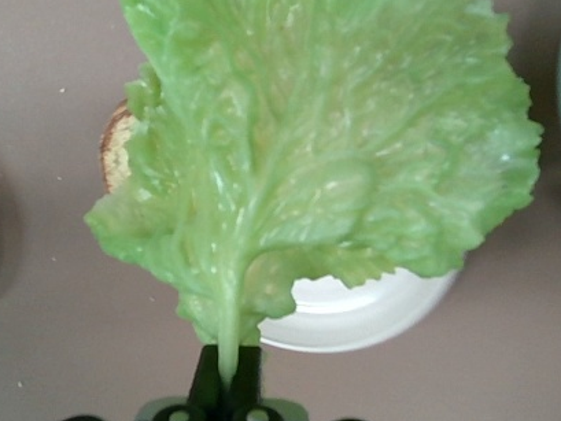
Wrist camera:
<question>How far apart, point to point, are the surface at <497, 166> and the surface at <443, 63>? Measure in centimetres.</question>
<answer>Close to 3.2 centimetres.</answer>
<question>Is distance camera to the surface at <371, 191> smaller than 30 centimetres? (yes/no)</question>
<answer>yes</answer>
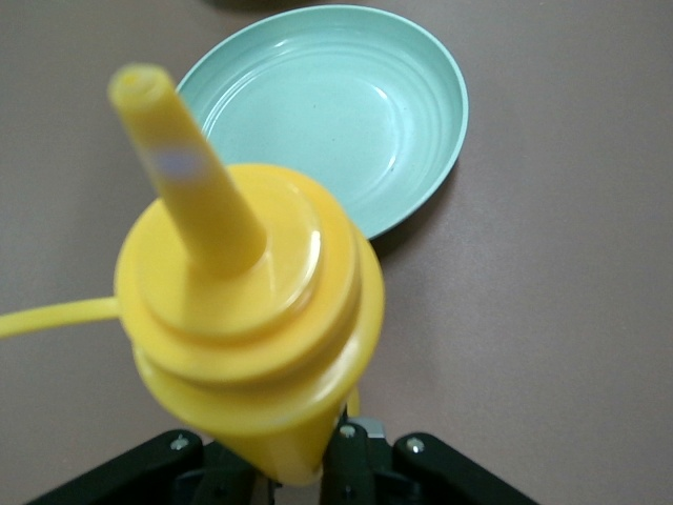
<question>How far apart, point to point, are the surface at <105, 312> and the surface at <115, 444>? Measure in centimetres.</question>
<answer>Close to 13.9 centimetres.</answer>
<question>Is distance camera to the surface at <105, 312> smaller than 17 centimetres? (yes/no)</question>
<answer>yes</answer>
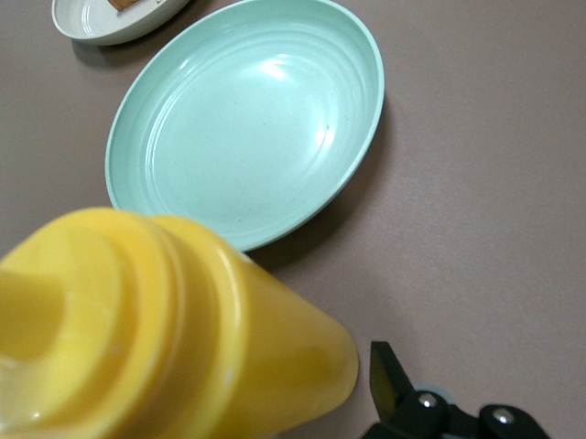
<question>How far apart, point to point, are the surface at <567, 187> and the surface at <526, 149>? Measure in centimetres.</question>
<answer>Close to 2.8 centimetres.</answer>
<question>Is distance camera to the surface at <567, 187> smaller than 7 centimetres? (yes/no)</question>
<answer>no</answer>
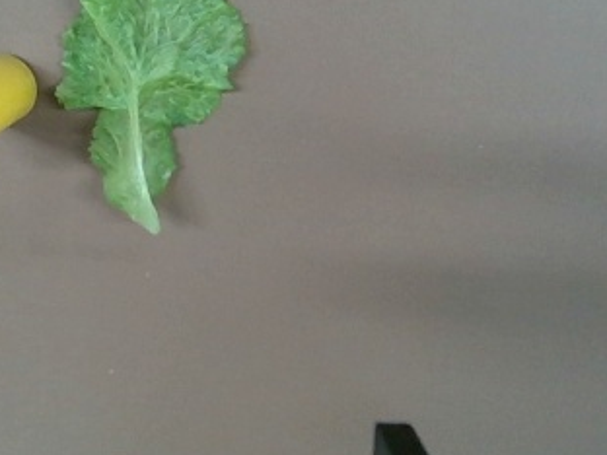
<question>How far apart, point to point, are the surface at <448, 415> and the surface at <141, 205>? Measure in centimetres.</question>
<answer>Close to 27.7 centimetres.</answer>
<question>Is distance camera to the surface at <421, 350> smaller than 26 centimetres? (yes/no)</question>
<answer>no</answer>
